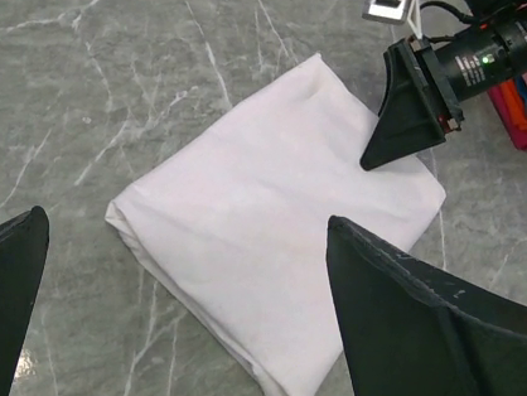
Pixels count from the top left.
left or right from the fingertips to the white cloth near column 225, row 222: Right
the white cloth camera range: 41.7 centimeters
